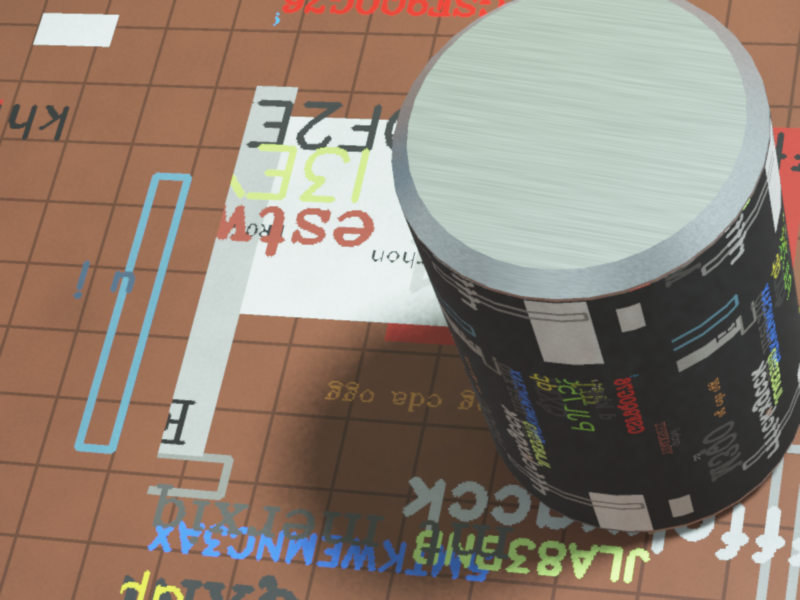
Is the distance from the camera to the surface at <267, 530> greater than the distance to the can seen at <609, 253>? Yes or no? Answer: yes
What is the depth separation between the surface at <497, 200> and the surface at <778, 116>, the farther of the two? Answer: approx. 12.9 cm
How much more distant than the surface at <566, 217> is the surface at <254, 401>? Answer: approx. 12.5 cm
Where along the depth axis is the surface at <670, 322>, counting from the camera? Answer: approx. 44.7 cm
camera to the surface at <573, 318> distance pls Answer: approx. 44.1 cm
